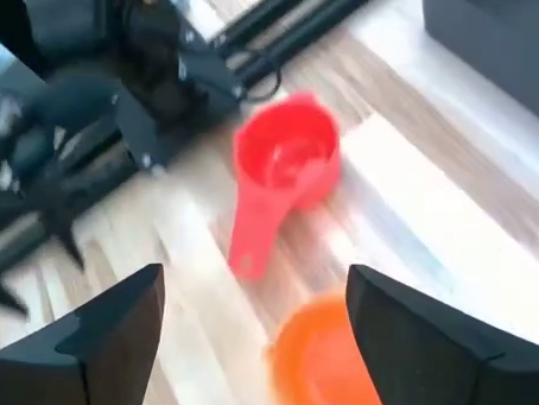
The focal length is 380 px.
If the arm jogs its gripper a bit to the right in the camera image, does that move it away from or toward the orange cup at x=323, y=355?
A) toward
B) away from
A
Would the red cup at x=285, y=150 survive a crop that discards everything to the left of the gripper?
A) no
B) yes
B
